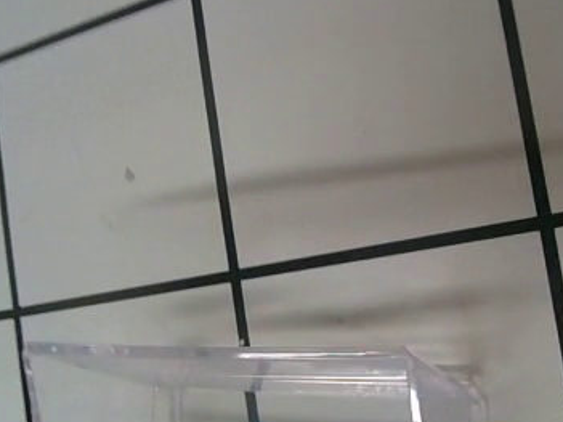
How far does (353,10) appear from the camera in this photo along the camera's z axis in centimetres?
19.5

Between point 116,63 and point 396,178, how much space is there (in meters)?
0.12

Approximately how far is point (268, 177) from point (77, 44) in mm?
96

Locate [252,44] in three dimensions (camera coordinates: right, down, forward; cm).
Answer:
(-0.9, -5.4, 21.1)

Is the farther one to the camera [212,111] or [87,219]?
[87,219]

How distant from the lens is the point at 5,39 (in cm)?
26.4

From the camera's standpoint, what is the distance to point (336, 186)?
195mm

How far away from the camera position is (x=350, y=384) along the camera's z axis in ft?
0.61

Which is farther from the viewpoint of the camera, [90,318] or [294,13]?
[90,318]

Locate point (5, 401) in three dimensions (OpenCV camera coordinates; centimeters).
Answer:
(-10.7, 7.5, 25.6)

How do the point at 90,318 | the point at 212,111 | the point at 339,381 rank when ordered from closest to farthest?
the point at 339,381
the point at 212,111
the point at 90,318

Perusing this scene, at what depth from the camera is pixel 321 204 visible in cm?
19.7

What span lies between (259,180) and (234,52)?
4.4 centimetres

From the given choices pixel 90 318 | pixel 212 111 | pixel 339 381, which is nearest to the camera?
pixel 339 381

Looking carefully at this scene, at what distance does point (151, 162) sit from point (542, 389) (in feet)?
0.48

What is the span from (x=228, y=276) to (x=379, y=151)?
2.56 inches

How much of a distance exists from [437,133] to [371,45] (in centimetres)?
3.4

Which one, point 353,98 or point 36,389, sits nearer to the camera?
point 353,98

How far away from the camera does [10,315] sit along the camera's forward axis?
0.842ft

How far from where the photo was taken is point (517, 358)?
0.17m

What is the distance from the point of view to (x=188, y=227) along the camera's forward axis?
22.0 cm

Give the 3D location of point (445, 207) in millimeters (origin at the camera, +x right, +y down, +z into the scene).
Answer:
(47, -1, 179)

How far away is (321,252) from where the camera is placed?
19.6cm
